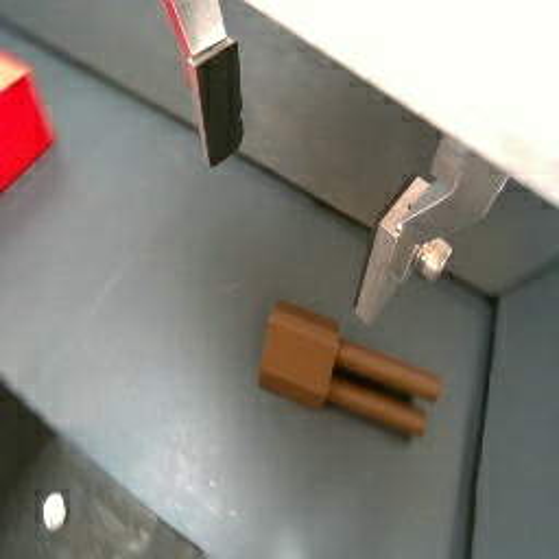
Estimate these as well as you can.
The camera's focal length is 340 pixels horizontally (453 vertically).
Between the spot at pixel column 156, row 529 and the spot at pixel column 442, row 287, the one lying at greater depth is the spot at pixel column 442, row 287.
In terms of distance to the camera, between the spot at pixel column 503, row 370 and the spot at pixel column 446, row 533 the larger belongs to the spot at pixel column 503, row 370.
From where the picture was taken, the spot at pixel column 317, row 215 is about 11.2 inches away.
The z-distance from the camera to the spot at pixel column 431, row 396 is 7.4 inches.
